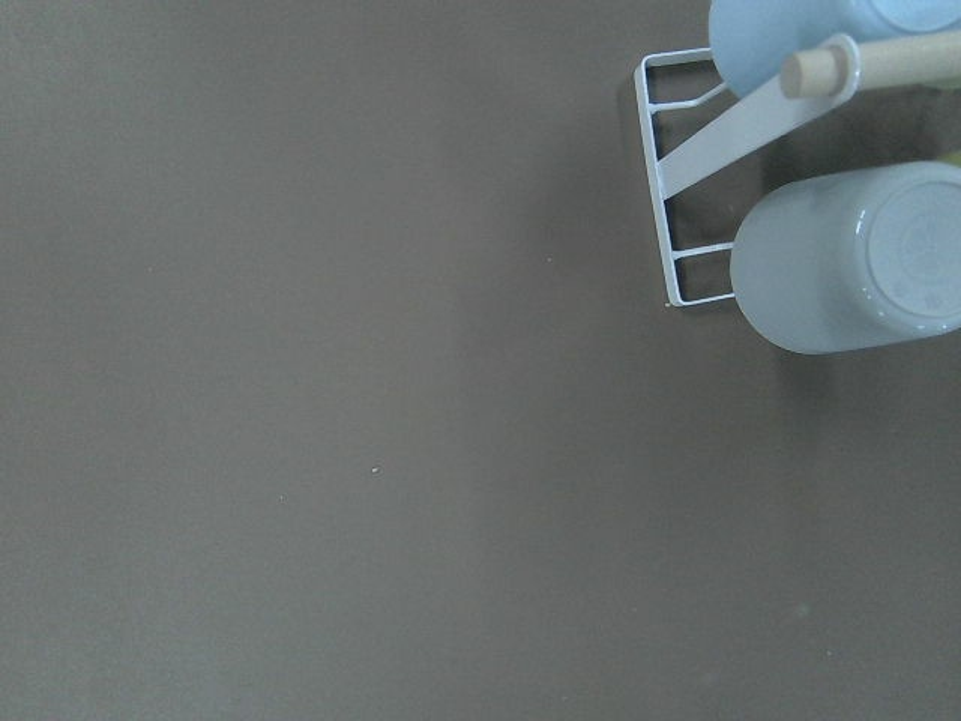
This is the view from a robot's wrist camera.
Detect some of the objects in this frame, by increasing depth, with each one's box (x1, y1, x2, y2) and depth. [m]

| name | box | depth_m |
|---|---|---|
| white metal mug rack | [634, 32, 961, 306] | 0.206 |
| white mug | [731, 162, 961, 354] | 0.225 |

